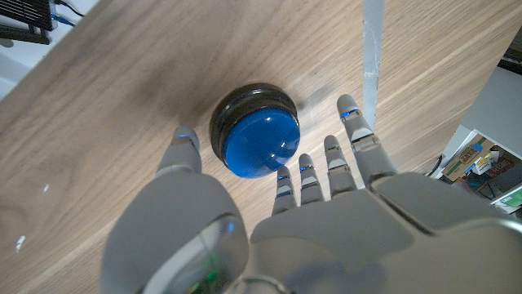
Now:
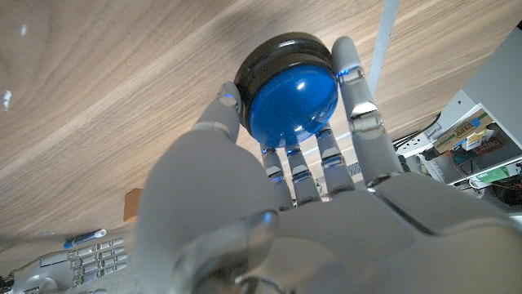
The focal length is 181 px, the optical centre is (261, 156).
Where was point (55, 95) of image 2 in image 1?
[66, 228]
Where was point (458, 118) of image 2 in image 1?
[459, 145]
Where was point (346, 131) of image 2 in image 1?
hidden
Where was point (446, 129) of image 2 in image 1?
[451, 156]
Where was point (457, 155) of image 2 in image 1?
[472, 180]
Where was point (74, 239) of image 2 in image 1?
out of view
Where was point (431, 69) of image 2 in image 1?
[420, 127]
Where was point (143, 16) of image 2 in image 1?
[153, 154]
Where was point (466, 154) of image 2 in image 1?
[480, 178]
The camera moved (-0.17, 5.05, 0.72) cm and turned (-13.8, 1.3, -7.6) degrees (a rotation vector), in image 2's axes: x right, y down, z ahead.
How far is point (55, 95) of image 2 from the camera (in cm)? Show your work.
Match in image 1: (66, 228)
Lens distortion: small, but non-square pixels can throw off triangulation
Estimated depth: about 17.7 cm
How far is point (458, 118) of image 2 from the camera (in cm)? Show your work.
Match in image 1: (459, 145)
Lens distortion: small
Without the rotation = (459, 145) rotated by (13.8, -1.3, 7.6) degrees = (458, 127)
Disparity in y = 127 - 118 = 9 px, too small to triangulate
Estimated depth: about 130.4 cm
